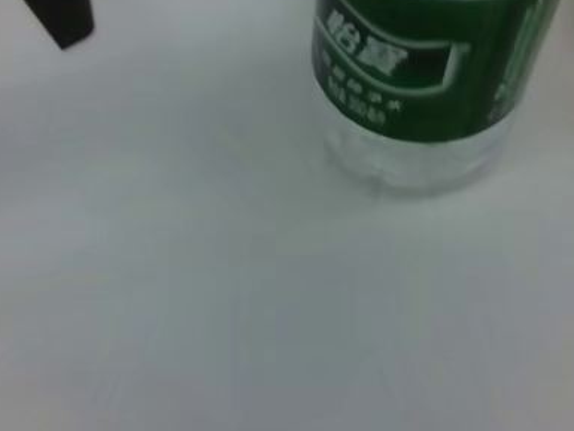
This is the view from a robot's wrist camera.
Input: The surface at column 292, row 212 — depth in cm? Round it. Reply in plain English.
Output: The camera is 25 cm from the surface at column 292, row 212.
Input: Say the depth of the surface at column 389, row 14. Answer in cm. Round it. Reply in plain English.
Output: Roughly 20 cm.
Input: Can you tell how far the surface at column 152, row 343 is from the camera in cm? Round it. Reply in plain English.
Output: The depth is 23 cm.
Input: Tell me how far into the scene the surface at column 185, row 205 sits, measured from the camera. Answer in cm. Round it. Reply in plain English.
Output: It's 25 cm away.
Input: Estimate depth: the surface at column 562, row 288. Answer in cm. Round it. Reply in plain English.
Output: Depth: 24 cm.
Input: How far from the camera would you say the surface at column 531, row 240 is in cm? Round it. Reply in plain English.
Output: I'd say 25 cm.
